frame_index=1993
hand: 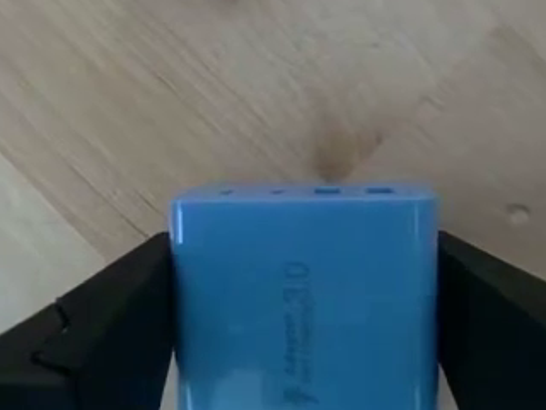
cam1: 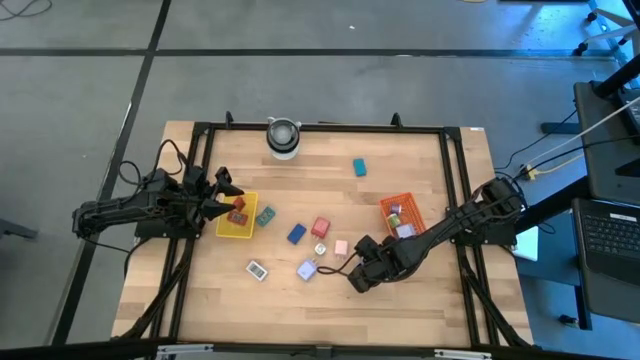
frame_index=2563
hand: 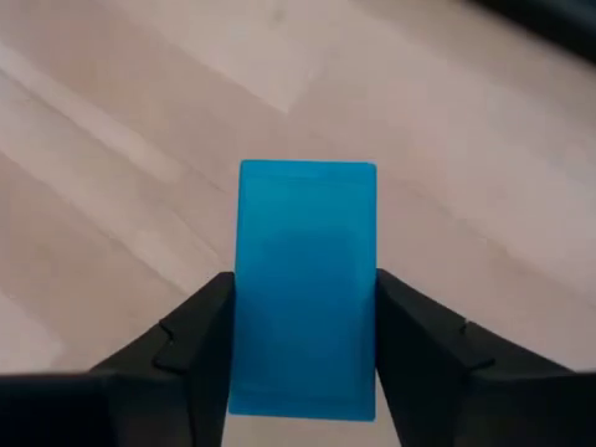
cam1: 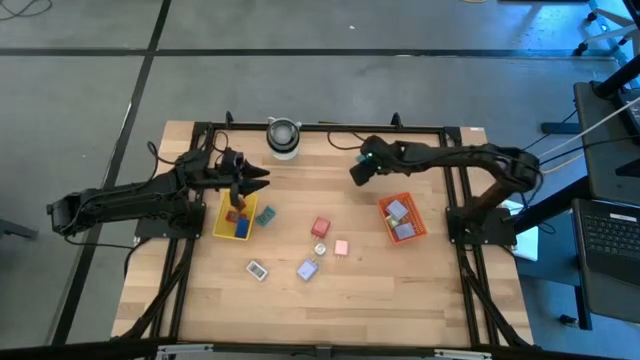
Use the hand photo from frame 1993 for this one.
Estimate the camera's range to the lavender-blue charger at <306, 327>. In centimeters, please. Roughly 9.0 centimeters from the viewpoint.
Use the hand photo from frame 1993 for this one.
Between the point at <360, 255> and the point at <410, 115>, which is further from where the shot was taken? Looks like the point at <410, 115>.
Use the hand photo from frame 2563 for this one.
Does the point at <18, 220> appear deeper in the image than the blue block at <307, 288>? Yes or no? yes
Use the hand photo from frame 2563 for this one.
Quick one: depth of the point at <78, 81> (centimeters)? It's 19.2 centimeters away.
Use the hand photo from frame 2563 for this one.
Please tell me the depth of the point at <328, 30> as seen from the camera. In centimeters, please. That's 20.0 centimeters.
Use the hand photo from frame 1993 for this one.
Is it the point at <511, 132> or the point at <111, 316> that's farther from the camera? The point at <511, 132> is deeper.
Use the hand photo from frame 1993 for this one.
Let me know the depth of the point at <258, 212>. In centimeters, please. About 8.9 centimeters.
